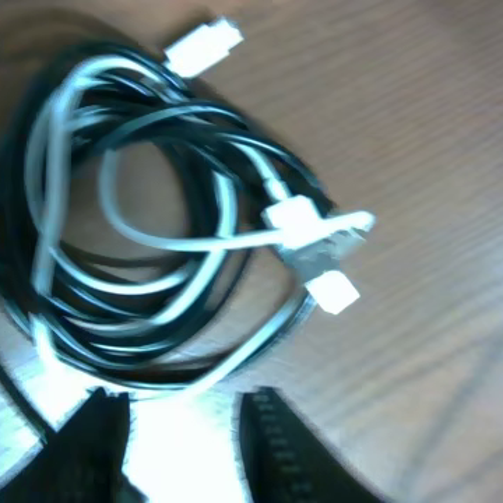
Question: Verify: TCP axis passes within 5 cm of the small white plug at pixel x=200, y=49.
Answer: Nope

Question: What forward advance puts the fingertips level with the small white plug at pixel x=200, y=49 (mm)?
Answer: Roughly 97 mm

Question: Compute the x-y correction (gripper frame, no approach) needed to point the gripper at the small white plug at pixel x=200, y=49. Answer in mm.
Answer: 6 mm to the right, 66 mm up

